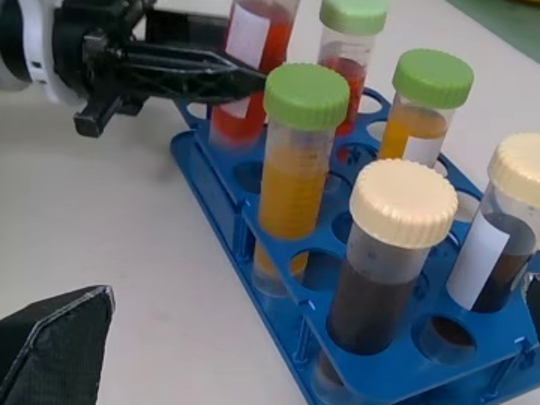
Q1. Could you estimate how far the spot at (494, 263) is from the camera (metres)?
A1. 0.243 metres.

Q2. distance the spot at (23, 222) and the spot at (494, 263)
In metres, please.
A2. 0.244 metres.

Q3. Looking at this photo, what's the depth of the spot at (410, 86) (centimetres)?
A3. 26.7 centimetres.

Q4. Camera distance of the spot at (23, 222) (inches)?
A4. 12.9 inches.

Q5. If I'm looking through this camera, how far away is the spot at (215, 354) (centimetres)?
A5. 27.5 centimetres.

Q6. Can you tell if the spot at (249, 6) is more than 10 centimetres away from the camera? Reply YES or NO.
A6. YES.

